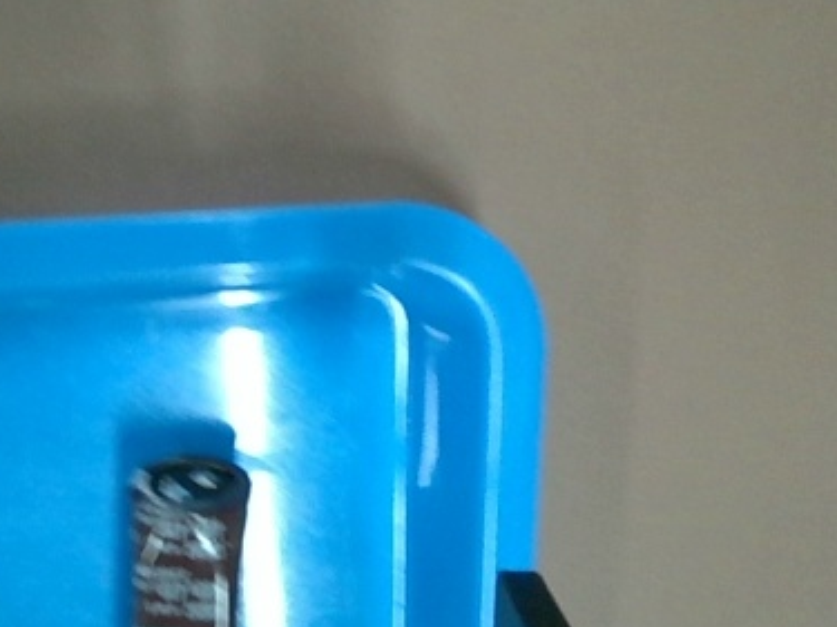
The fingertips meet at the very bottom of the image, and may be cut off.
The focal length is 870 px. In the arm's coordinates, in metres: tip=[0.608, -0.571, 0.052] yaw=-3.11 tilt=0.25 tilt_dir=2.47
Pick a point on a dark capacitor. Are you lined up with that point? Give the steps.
Dark capacitor: at (184, 594)
Spot straight below the gripper: (223, 538)
Error right in the image ≈ -0.009 m
Error up in the image ≈ -0.014 m
Image right, in the arm's axes = (cos(yaw), sin(yaw)) = (cos(-3.11), sin(-3.11)) = (-1.000, -0.032)
Image up, in the arm's axes = (-sin(yaw), cos(yaw)) = (0.032, -1.000)
Move = error right * image right + error up * image up = -0.009 * (-1.000, -0.032) + (-0.014) * (0.032, -1.000) = (0.009, 0.014) m
Target = tip + move = (0.608, -0.571) + (0.009, 0.014) = (0.617, -0.557) m
Distance to move = sqrt(0.009^2 + 0.014^2) = 0.017 m
Lined up (within 0.02 m)? 0.017 < 0.02, so yes
